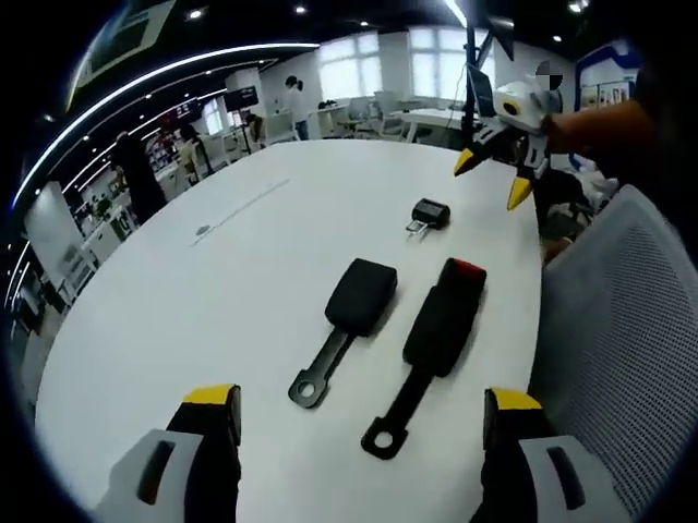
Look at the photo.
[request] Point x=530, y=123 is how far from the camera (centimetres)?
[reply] 19.8 centimetres.
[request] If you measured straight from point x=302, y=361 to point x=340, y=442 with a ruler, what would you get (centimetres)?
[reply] 8.4 centimetres.
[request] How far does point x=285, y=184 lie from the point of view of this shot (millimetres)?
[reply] 497 millimetres.
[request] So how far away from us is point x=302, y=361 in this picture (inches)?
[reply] 8.0 inches.
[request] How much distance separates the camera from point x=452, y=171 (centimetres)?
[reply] 49.4 centimetres.
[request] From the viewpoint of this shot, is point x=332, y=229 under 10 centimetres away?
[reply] Nope.
